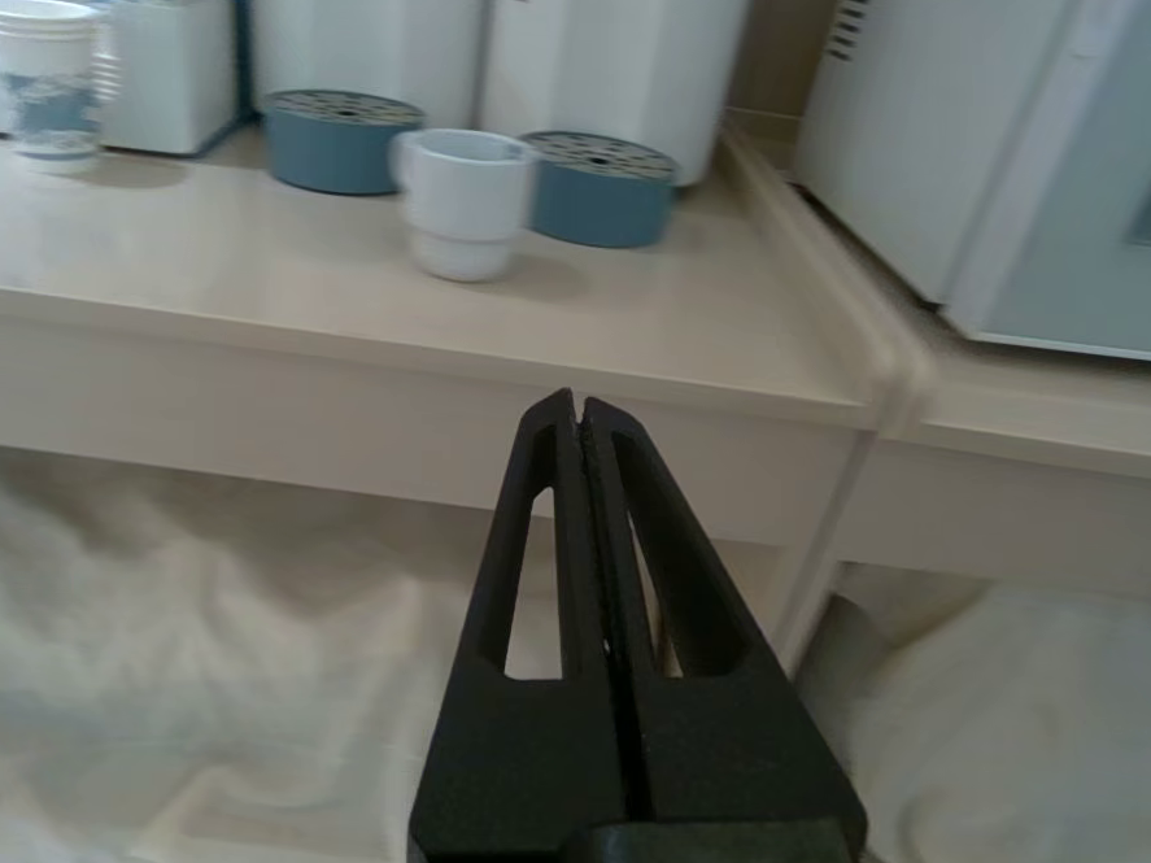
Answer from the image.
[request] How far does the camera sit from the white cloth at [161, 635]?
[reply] 0.699 meters.
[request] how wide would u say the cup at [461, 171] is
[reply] 0.072 meters.
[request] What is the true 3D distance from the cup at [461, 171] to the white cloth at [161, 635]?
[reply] 0.466 meters.
